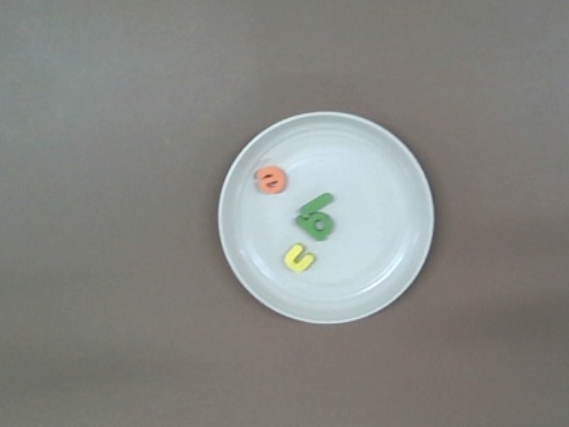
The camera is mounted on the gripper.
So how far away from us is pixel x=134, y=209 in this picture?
55.5 centimetres.

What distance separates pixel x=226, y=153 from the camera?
53.6 centimetres.

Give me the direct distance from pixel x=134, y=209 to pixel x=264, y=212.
12.8 centimetres.

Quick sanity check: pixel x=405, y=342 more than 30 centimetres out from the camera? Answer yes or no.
Yes.

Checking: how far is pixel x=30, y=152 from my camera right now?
55.9 centimetres.

